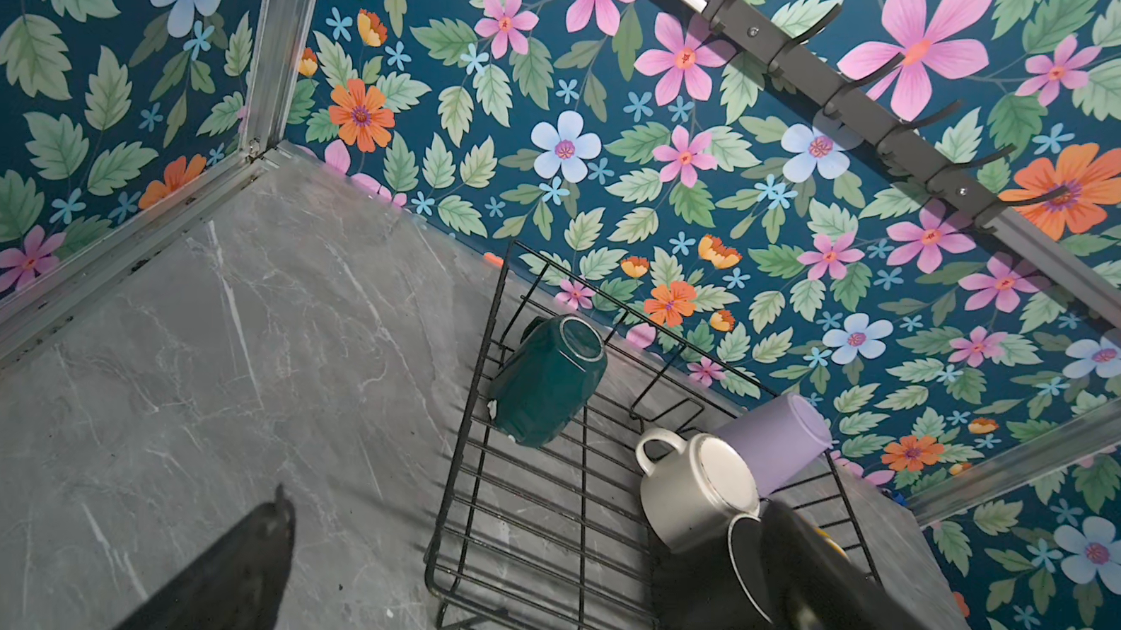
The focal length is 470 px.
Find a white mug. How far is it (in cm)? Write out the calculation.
Position in the image: (701, 482)
Opposite edges: (642, 502), (738, 454)
Apparent size = √((738 - 642)² + (502 - 454)²) = 107 px
Physical size ≈ 10.5 cm
Distance from the camera = focal length × physical size / apparent size = 470 × 10.5 / 107 = 46.1 cm
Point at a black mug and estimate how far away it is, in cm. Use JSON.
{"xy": [710, 595], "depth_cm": 37.2}
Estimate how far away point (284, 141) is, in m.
0.65
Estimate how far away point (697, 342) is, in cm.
73.1
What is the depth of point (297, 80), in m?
0.60
